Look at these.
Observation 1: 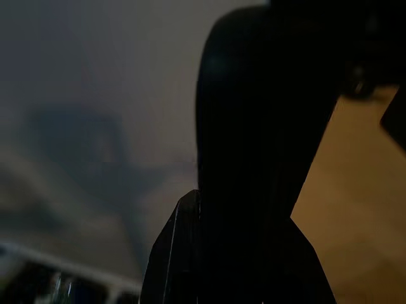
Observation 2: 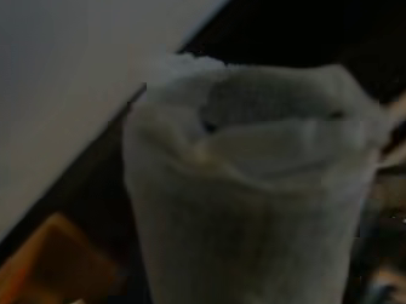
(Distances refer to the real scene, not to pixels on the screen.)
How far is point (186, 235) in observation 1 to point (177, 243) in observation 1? Close to 0.3 centimeters.
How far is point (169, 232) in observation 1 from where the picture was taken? Somewhere near 7.5 centimeters.
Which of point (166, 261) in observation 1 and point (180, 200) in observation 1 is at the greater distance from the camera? My answer is point (180, 200) in observation 1.
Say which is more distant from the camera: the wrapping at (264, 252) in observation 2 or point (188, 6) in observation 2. My answer is point (188, 6) in observation 2.
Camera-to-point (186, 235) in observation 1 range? The depth is 7.2 centimeters.
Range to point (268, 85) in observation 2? Roughly 6.8 centimeters.
